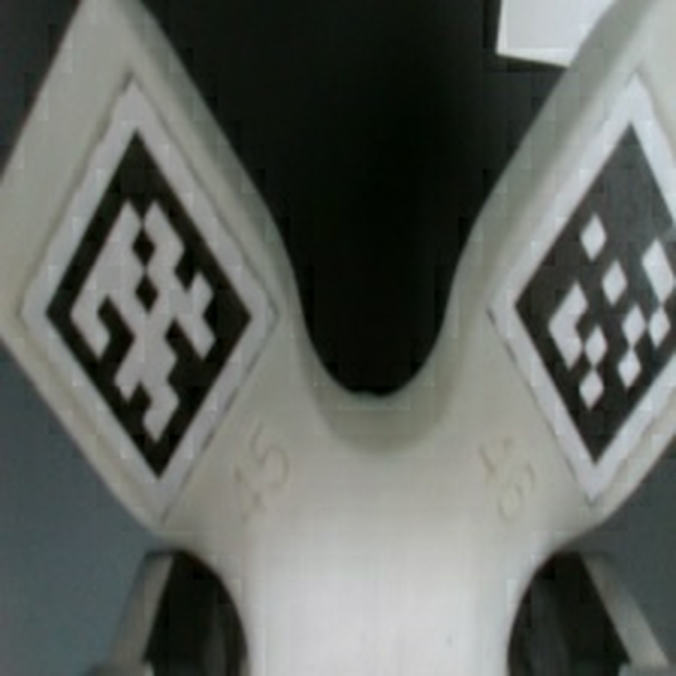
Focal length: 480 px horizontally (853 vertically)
How far does the point at (568, 469) lie from the point of view of this shot? Tell me briefly.
=> 6.9 centimetres or so.
How far does the point at (339, 593) lie from the point of view of this shot? Tell me briefly.
=> About 7.3 centimetres.
Which is farther out, the point at (221, 288) or the point at (647, 523)? Tell me briefly.
=> Farther: the point at (647, 523)
Estimate how far the point at (221, 288) lies from the point at (339, 593) in the physical scene. Answer in a sentence.
=> It comes to 3.1 centimetres.
Give the depth of the point at (182, 52) relative to the camera. Answer in a sentence.
=> I'd estimate 9.8 centimetres.
